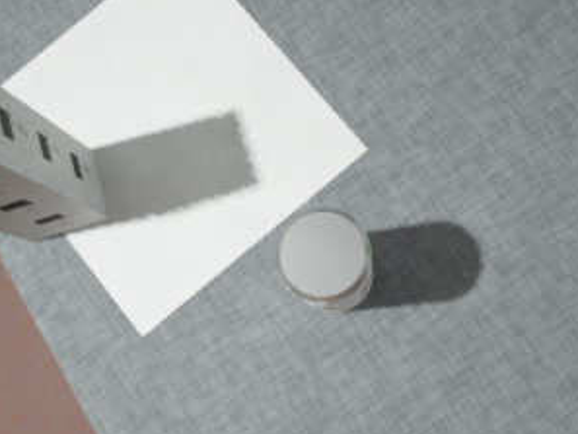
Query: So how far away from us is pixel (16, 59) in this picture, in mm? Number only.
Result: 624
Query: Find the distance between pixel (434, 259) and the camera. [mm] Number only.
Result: 528
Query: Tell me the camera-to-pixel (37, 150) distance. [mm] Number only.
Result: 481
